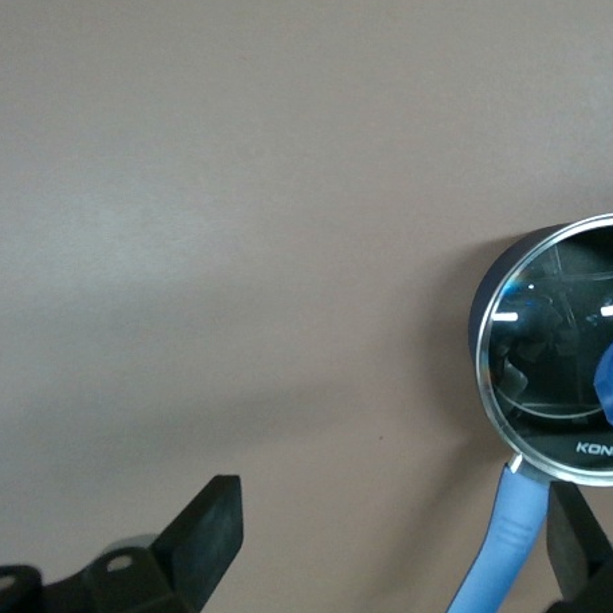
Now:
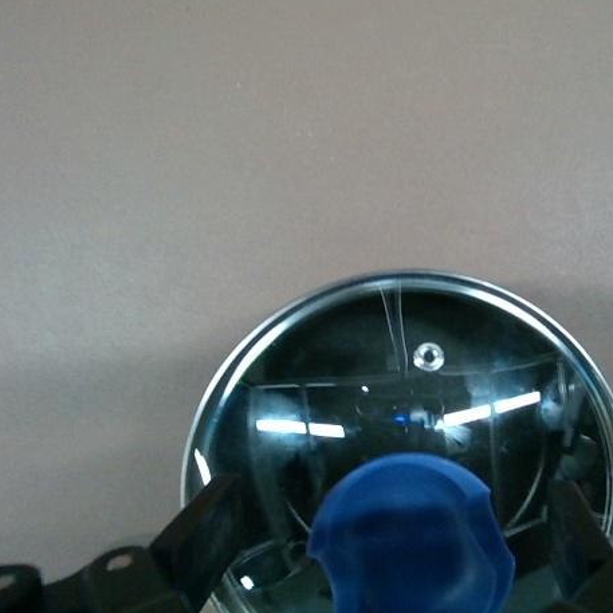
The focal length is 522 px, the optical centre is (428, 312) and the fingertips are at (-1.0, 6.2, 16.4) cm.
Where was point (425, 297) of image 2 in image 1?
out of view
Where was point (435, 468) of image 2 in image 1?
out of view
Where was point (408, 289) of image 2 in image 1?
[610, 225]
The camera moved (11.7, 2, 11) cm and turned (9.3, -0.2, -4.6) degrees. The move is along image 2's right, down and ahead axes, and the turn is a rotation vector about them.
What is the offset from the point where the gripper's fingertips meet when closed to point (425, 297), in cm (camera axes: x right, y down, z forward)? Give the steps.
Same point in image 1: out of view, so can't triangulate
Depth by eye ≈ 19.2 cm
Right of the camera = (x - centre x) × depth / focal length = (425 - 428) × 19.2 / 522 = -0.1 cm
Down from the camera = (y - centre y) × depth / focal length = (297 - 312) × 19.2 / 522 = -0.6 cm
From the fingertips = (right, down, depth) - fingertips = (-0.1, -0.6, 19.2) - (-1.0, 6.2, 16.4) = (0.9, -6.8, 2.8) cm
Between the fingers? no
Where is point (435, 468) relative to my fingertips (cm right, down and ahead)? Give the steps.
Same point in image 1: out of view, so can't triangulate
Depth by eye ≈ 14.6 cm
Right of the camera = (x - centre x) × depth / focal length = (435 - 428) × 14.6 / 522 = 0.2 cm
Down from the camera = (y - centre y) × depth / focal length = (468 - 312) × 14.6 / 522 = 4.4 cm
From the fingertips = (right, down, depth) - fingertips = (0.2, 4.4, 14.6) - (-1.0, 6.2, 16.4) = (1.2, -1.8, -1.8) cm
Between the fingers? no
